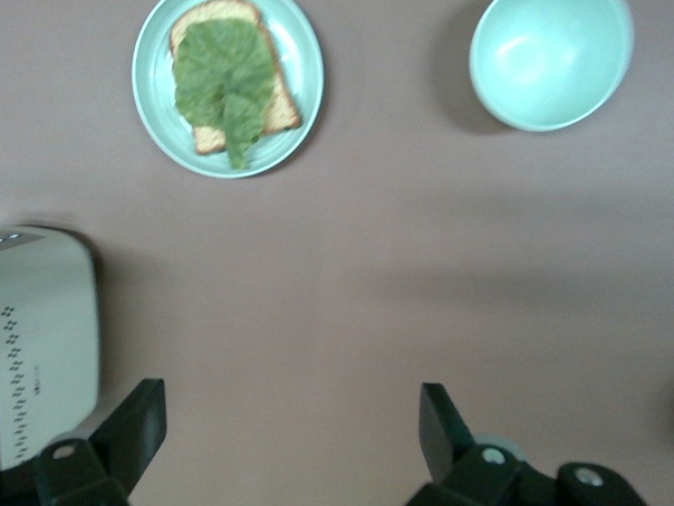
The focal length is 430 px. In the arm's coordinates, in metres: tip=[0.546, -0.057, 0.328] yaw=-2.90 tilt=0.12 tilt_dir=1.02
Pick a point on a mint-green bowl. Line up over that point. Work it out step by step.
Mint-green bowl: pixel (554, 41)
Going straight down, the gripper lands at: (337, 246)
Error right in the picture ≈ 0.215 m
Error up in the picture ≈ 0.207 m
Picture right, in the arm's axes = (cos(yaw), sin(yaw)) = (cos(-2.90), sin(-2.90)) = (-0.971, -0.239)
Picture up, in the arm's axes = (-sin(yaw), cos(yaw)) = (0.239, -0.971)
Move = error right × picture right + error up × picture up = 0.215 × (-0.971, -0.239) + 0.207 × (0.239, -0.971) = (-0.159, -0.252) m
Goal = tip + move = (0.546, -0.057) + (-0.159, -0.252) = (0.387, -0.309) m
Distance to move = √((-0.159)² + (-0.252)²) = 0.298 m
Lined up already (within 0.02 m)? 0.298 ≥ 0.02, so no
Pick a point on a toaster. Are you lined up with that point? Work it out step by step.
Toaster: pixel (28, 283)
Going straight down, the gripper lands at: (337, 246)
Error right in the picture ≈ -0.289 m
Error up in the picture ≈ -0.014 m
Picture right, in the arm's axes = (cos(yaw), sin(yaw)) = (cos(-2.90), sin(-2.90)) = (-0.971, -0.239)
Picture up, in the arm's axes = (-sin(yaw), cos(yaw)) = (0.239, -0.971)
Move = error right × picture right + error up × picture up = -0.289 × (-0.971, -0.239) + (-0.014) × (0.239, -0.971) = (0.277, 0.083) m
Goal = tip + move = (0.546, -0.057) + (0.277, 0.083) = (0.823, 0.026) m
Distance to move = √(0.277² + 0.083²) = 0.289 m
Lined up (within 0.02 m)? 0.289 ≥ 0.02, so no
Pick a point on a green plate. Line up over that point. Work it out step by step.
Green plate: pixel (286, 20)
Going straight down, the gripper lands at: (337, 246)
Error right in the picture ≈ -0.048 m
Error up in the picture ≈ 0.235 m
Picture right, in the arm's axes = (cos(yaw), sin(yaw)) = (cos(-2.90), sin(-2.90)) = (-0.971, -0.239)
Picture up, in the arm's axes = (-sin(yaw), cos(yaw)) = (0.239, -0.971)
Move = error right × picture right + error up × picture up = -0.048 × (-0.971, -0.239) + 0.235 × (0.239, -0.971) = (0.103, -0.217) m
Goal = tip + move = (0.546, -0.057) + (0.103, -0.217) = (0.649, -0.274) m
Distance to move = √(0.103² + (-0.217)²) = 0.240 m
Lined up already (within 0.02 m)? 0.240 ≥ 0.02, so no
